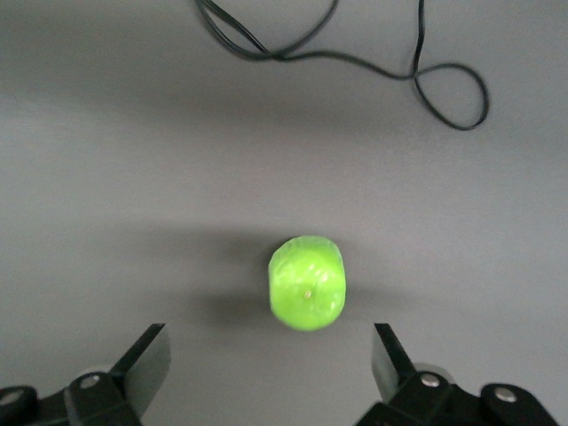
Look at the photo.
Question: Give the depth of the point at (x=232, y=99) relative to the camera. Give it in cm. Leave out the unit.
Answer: 31.3

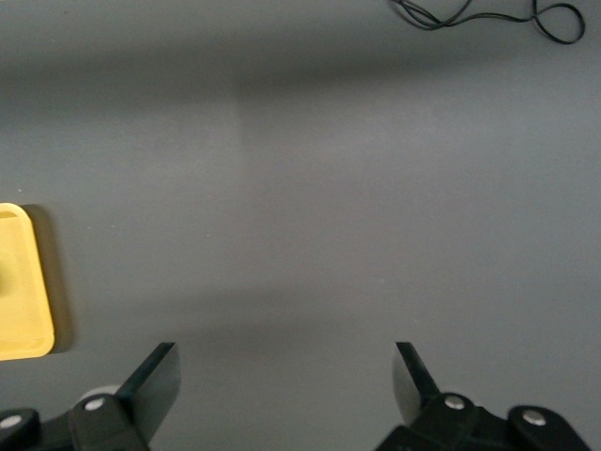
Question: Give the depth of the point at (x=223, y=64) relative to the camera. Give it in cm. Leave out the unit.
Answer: 55.9

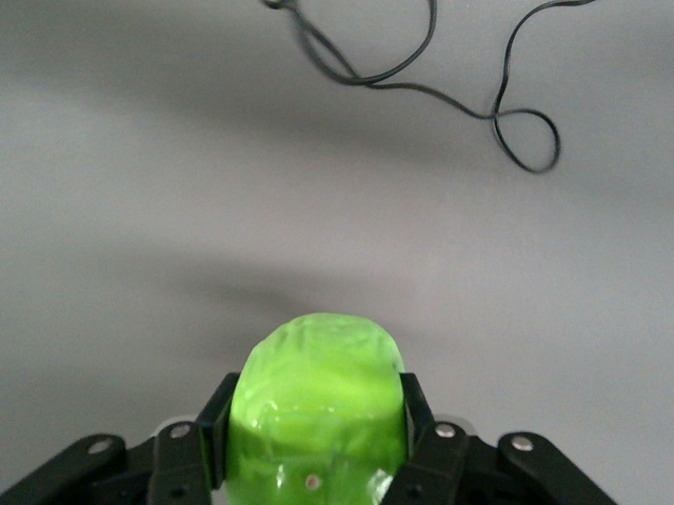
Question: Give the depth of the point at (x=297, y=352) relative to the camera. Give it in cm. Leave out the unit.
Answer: 13.6

